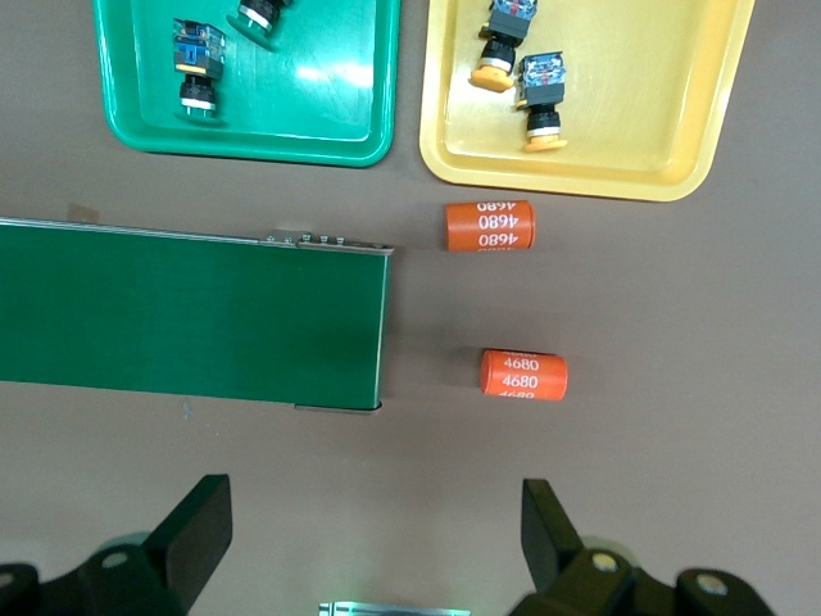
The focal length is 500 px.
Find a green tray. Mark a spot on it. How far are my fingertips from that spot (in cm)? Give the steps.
Where the fingertips would meet: pixel (381, 490), depth ~ 16.4 cm
Green tray: pixel (312, 99), depth ~ 45.3 cm
Forward = object depth - fingertip depth = 45.3 - 16.4 = 28.9 cm
Right of the fingertips ~ -8.2 cm
Down from the fingertips ~ -25.3 cm
Distance = sqrt(forward**2 + right**2 + down**2) = sqrt(28.9**2 + (-8.2)**2 + (-25.3)**2) = 39.3 cm
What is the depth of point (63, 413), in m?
0.550
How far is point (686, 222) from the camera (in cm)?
48.7
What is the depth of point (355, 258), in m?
0.429
